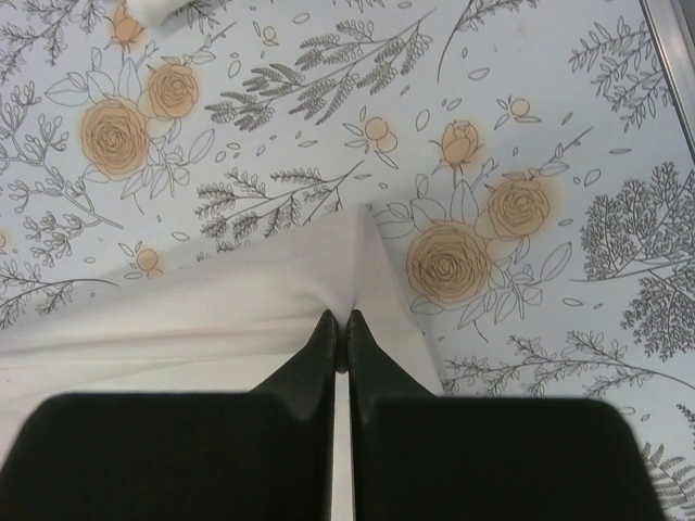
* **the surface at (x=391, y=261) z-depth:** 20.6 centimeters.
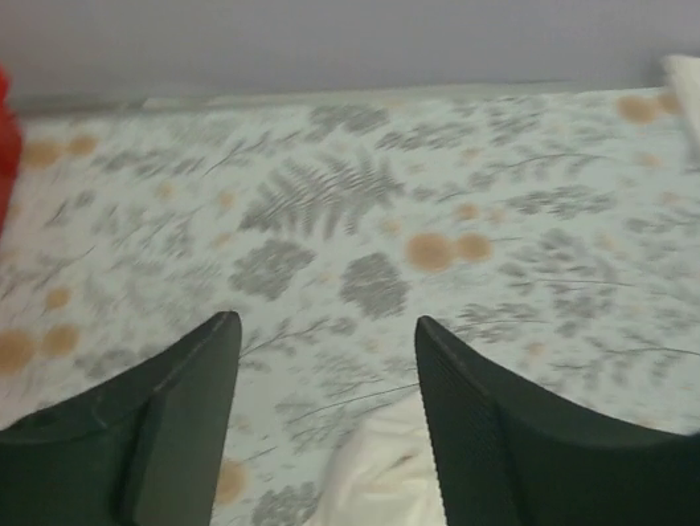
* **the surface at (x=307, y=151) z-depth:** 50.9 centimeters.
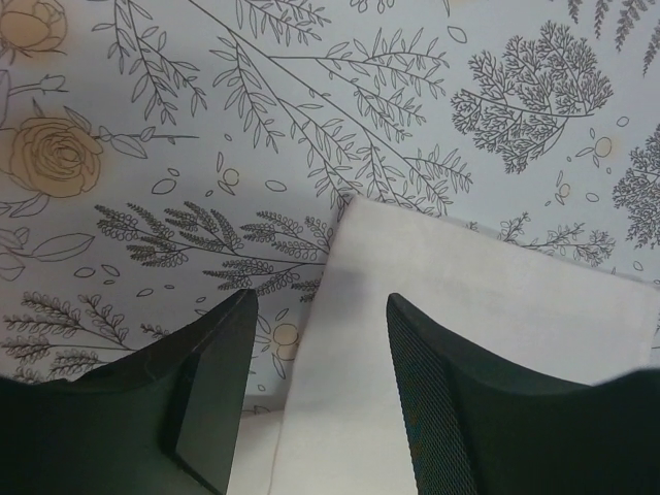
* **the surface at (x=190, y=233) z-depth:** 14.8 centimeters.
